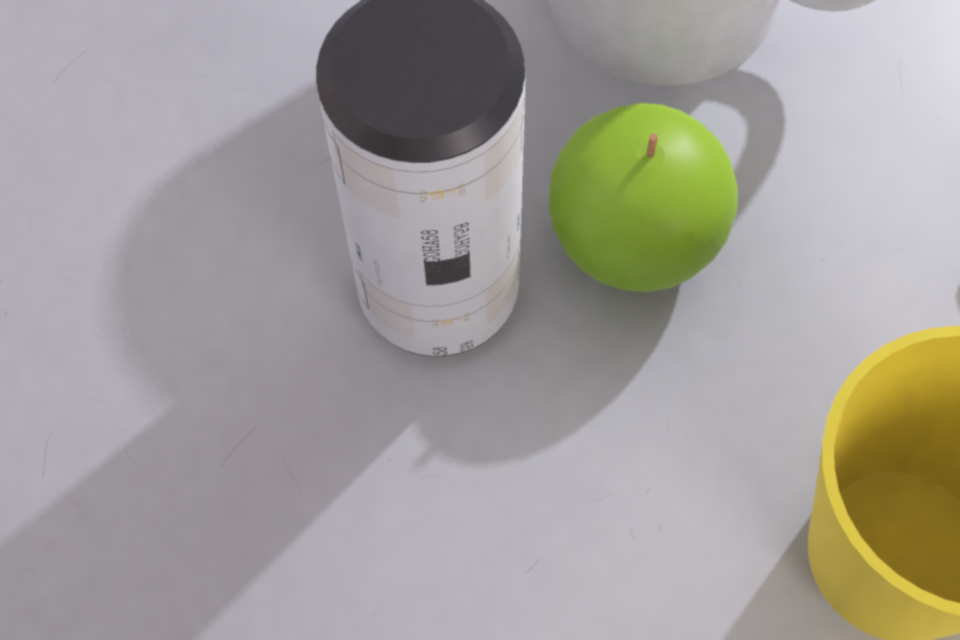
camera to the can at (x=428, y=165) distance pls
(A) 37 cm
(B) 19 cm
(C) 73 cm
A
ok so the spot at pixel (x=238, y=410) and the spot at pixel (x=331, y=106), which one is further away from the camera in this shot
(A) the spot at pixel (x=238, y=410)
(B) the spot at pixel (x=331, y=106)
A
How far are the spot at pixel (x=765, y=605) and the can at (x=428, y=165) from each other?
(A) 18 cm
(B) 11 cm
A
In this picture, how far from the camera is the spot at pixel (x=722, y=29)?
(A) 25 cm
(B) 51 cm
B
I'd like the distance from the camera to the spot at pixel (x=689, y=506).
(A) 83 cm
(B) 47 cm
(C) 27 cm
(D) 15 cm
B
